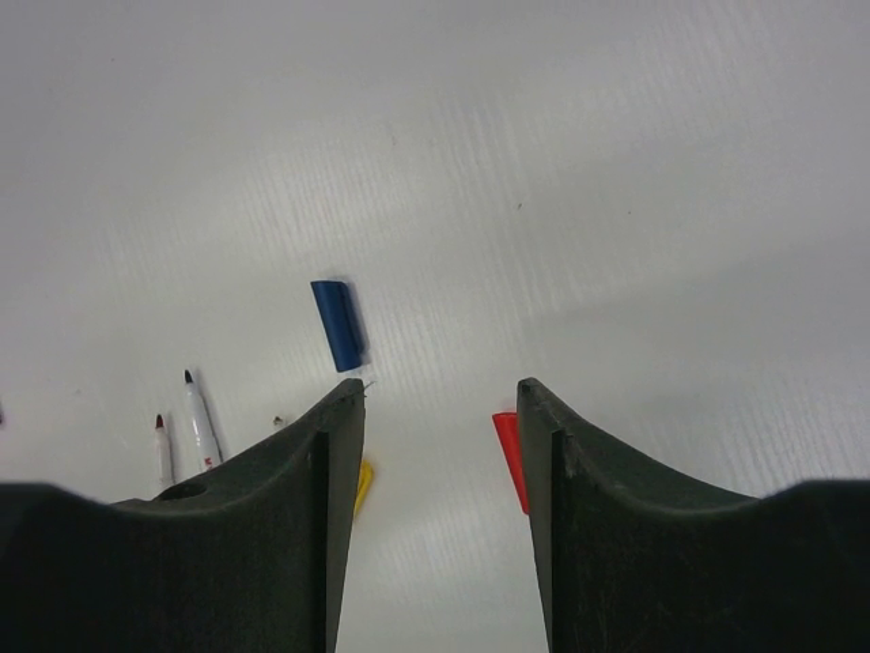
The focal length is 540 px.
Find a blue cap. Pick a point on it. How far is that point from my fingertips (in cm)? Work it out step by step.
Where the fingertips would meet: at (439, 390), depth: about 15.0 cm
Blue cap: at (333, 298), depth: about 23.1 cm
Ahead = object depth - fingertip depth = 23.1 - 15.0 = 8.1 cm
Right of the fingertips: about -4.6 cm
Down from the fingertips: about -3.1 cm
Distance = sqrt(ahead^2 + right^2 + down^2) = sqrt(8.1^2 + (-4.6)^2 + (-3.1)^2) = 9.8 cm
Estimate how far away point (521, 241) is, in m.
0.209
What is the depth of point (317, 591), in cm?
9.3
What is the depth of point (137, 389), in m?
0.286
